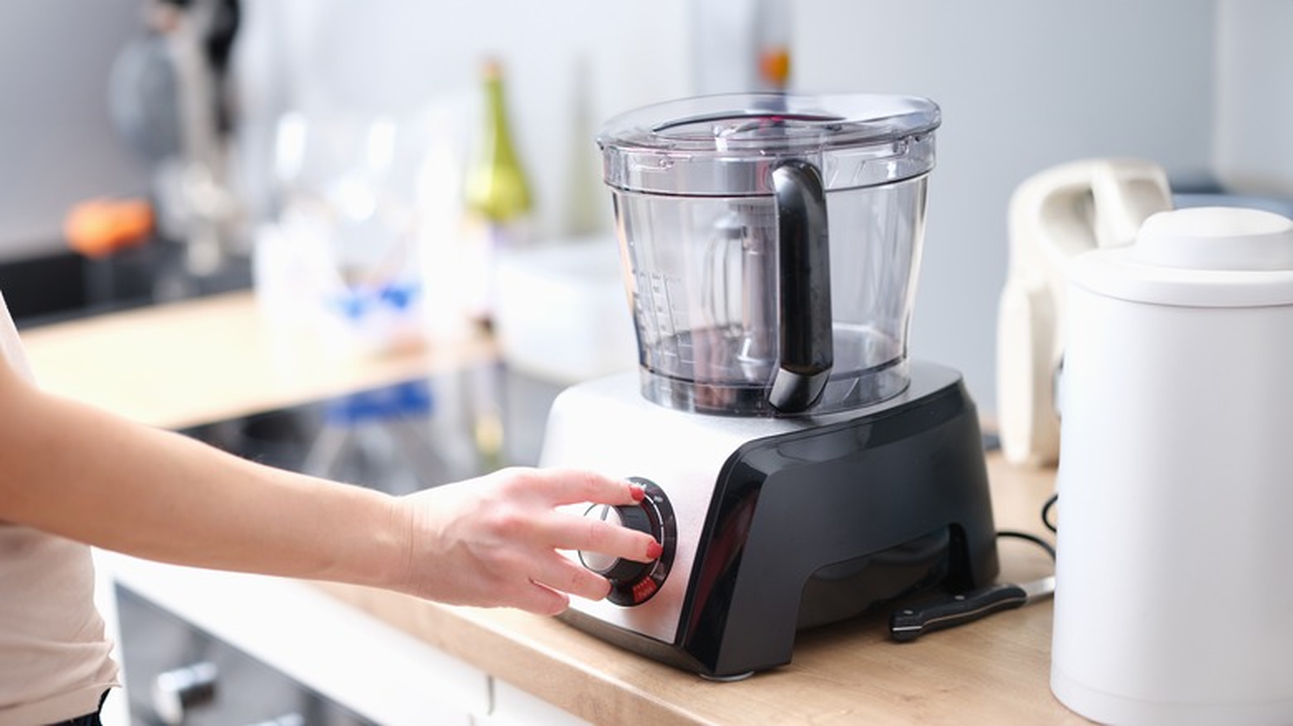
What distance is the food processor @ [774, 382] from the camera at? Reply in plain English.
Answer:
Approximately 4 feet.
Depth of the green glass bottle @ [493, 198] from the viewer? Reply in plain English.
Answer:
8 feet.
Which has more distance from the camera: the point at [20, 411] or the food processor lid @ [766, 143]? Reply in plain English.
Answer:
Farther: the food processor lid @ [766, 143]
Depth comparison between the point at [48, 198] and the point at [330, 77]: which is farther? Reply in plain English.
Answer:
That's the point at [48, 198].
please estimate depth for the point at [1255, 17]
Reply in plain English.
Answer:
Looks like 5 feet.
